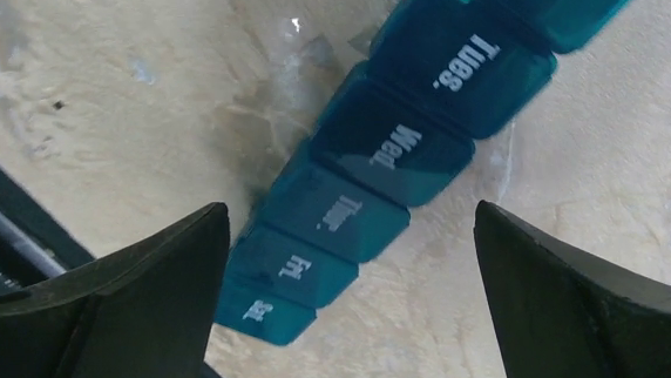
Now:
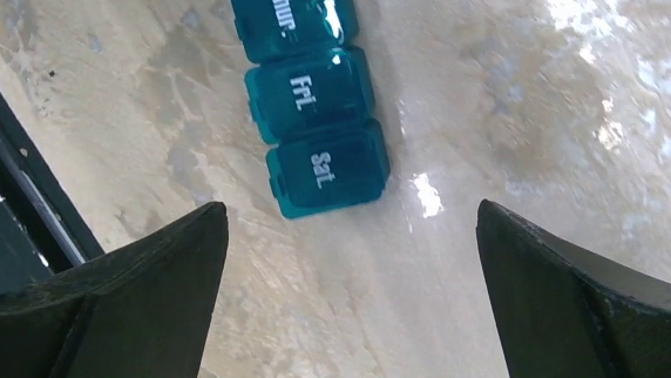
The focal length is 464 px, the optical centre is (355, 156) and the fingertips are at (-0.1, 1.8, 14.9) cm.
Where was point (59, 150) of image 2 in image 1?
[69, 199]
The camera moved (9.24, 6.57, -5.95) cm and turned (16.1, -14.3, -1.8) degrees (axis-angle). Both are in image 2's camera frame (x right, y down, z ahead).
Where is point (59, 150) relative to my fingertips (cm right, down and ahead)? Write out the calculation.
Same point in image 1: (69, 199)
Lens distortion: small
Corrected for the turn = (69, 199) rotated by (-16.1, 14.3, 1.8) degrees = (195, 318)
Disparity in y = 318 − 150 = 168 px
Pixels from centre = 318 − 156 = 162 px
Depth = (focal length × move down − pixels from centre × move ahead) / disparity = (464 × 6.57 − 162 × (-5.95)) / 168 = (3048.48 − (-963.9)) / 168 = 4012.38 / 168 = 23.9 cm
Right of the camera ≈ -15.5 cm
Down from the camera ≈ -0.3 cm
Offset = (right, down, depth) − fingertips = (-15.5, -0.3, 23.9) − (-0.1, 1.8, 14.9) = (-15.4, -2.1, 9.0) cm
Between the fingers? no
